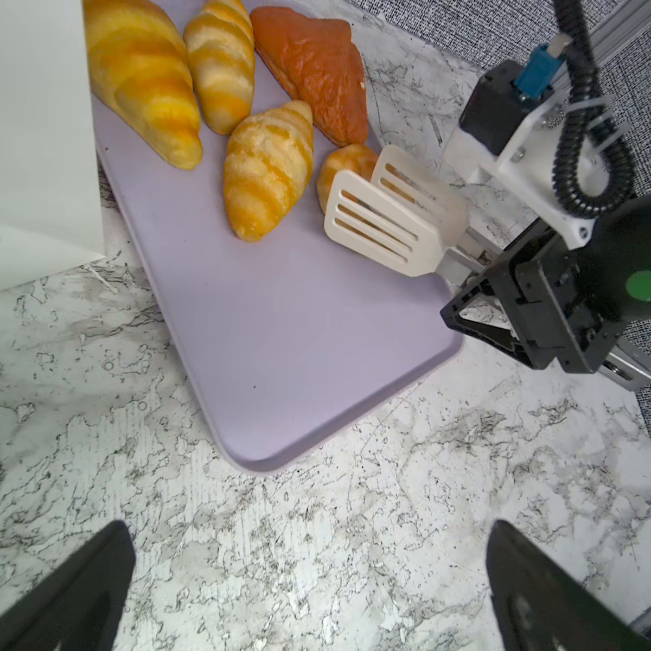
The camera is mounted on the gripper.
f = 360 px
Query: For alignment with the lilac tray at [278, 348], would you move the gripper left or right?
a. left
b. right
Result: a.
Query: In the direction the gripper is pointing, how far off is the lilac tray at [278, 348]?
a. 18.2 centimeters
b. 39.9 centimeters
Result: a.
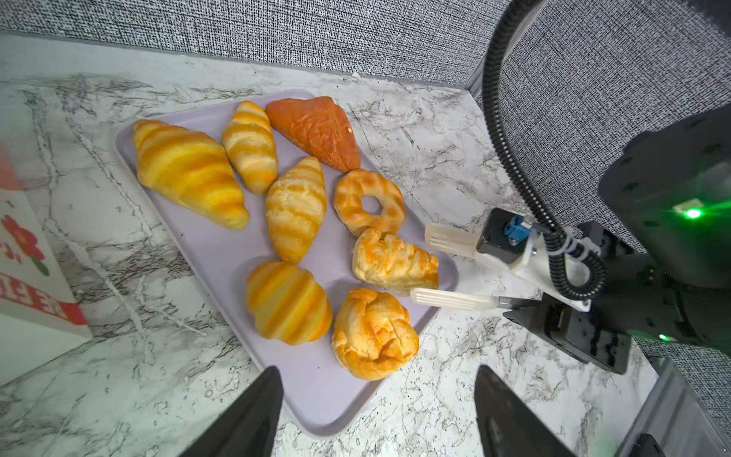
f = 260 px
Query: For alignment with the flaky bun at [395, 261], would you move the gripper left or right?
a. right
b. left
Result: a.
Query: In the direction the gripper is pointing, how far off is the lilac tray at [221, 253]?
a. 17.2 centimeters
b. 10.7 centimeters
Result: a.
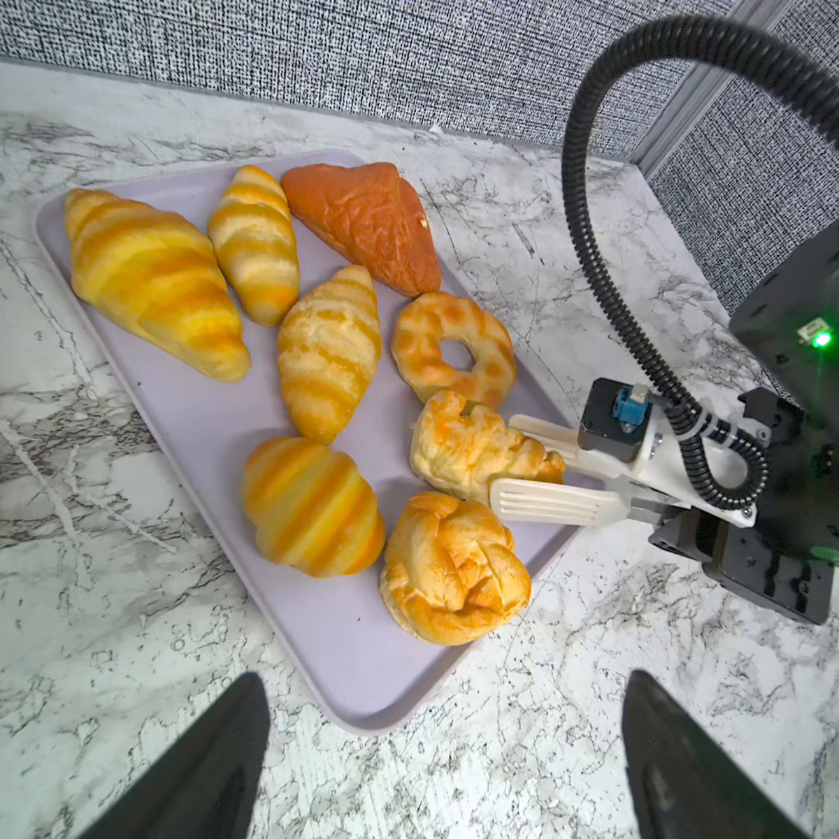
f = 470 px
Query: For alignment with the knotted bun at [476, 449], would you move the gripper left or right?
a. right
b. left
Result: a.
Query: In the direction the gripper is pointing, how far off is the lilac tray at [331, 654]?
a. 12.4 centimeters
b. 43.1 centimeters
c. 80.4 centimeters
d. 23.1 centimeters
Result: a.
